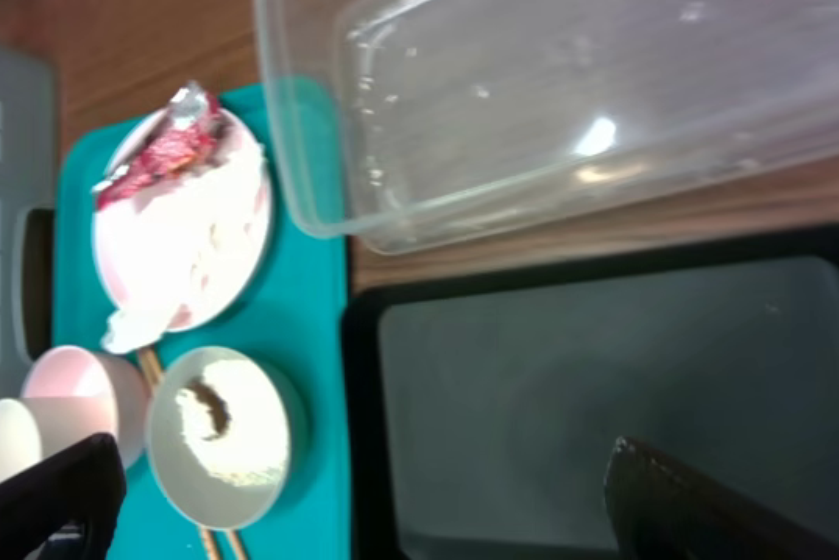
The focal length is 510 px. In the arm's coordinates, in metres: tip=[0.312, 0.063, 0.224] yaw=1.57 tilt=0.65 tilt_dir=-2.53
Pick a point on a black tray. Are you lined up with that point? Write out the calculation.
Black tray: pixel (811, 261)
Spot straight below the gripper: (518, 368)
Gap right in the picture ~ 0.143 m
Gap up in the picture ~ 0.058 m
Picture right, in the arm's axes = (cos(yaw), sin(yaw)) = (cos(1.57), sin(1.57)) = (0.001, 1.000)
Picture up, in the arm's axes = (-sin(yaw), cos(yaw)) = (-1.000, 0.001)
Move = gap right * picture right + gap up * picture up = 0.143 * (0.001, 1.000) + 0.058 * (-1.000, 0.001) = (-0.058, 0.143) m
Goal = tip + move = (0.312, 0.063) + (-0.058, 0.143) = (0.254, 0.206) m
Distance to move = sqrt((-0.058)**2 + 0.143**2) = 0.154 m
Lined up (within 0.02 m)? 0.154 >= 0.02, so no
